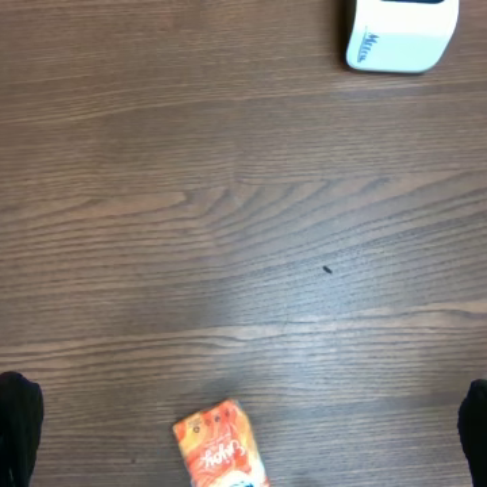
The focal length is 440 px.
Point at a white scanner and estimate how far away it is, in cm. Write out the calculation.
Location: (401, 29)
Edges: (351, 36), (451, 36)
Size in pixels = 451 - 351 = 100 px
Physical size: about 8.7 cm
Distance = focal length * physical size / size in pixels = 440 * 8.7 / 100 = 38.3 cm
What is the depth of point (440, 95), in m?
0.43
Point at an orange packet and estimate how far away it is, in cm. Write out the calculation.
Location: (214, 433)
Edges: (187, 463), (254, 441)
Size in pixels = sqrt((254 - 187)^2 + (463 - 441)^2) = 71 px
Physical size: about 5.1 cm
Distance = focal length * physical size / size in pixels = 440 * 5.1 / 71 = 31.6 cm
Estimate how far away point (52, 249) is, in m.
0.38
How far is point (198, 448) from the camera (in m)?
0.32
